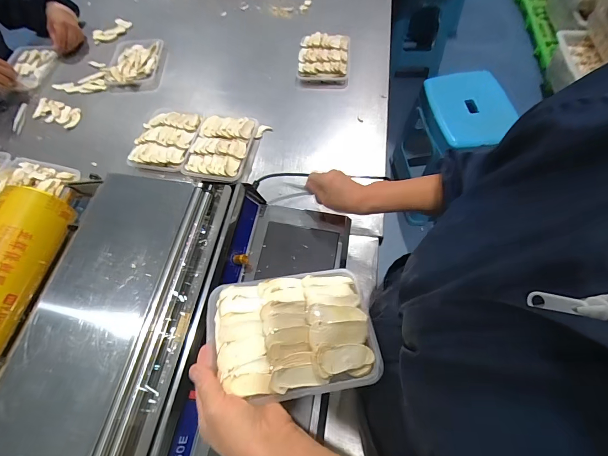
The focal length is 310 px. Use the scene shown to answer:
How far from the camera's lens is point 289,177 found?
0.63m

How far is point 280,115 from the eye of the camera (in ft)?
2.47

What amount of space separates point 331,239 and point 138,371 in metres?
0.34

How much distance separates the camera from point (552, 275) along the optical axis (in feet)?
0.55

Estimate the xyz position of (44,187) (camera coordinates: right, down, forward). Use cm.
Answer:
(-54.5, -8.5, 65.7)

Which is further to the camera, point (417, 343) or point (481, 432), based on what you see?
point (417, 343)

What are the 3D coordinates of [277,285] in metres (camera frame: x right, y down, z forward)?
(-0.032, 0.070, 0.377)

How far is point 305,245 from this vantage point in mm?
528

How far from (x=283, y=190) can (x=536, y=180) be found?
1.548 feet

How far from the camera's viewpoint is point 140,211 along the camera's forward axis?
0.53 m

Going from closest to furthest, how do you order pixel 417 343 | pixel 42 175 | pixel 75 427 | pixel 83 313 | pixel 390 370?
pixel 417 343, pixel 390 370, pixel 75 427, pixel 83 313, pixel 42 175

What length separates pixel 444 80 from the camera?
1.16 metres

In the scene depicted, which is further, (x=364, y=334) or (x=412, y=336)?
(x=364, y=334)

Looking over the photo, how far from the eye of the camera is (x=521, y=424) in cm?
16.2

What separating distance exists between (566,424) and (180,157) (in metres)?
0.70

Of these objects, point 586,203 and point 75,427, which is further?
point 75,427

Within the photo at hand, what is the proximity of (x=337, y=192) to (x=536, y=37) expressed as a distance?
94.40 inches

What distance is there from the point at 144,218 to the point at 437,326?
0.48 meters

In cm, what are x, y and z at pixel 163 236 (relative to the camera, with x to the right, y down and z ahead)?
(-22.6, 1.4, 50.5)

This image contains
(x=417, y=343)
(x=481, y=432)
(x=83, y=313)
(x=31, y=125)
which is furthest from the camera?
(x=31, y=125)

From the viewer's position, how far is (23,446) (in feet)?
1.28

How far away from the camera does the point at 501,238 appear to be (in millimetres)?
231

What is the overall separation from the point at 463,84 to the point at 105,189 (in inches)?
48.21
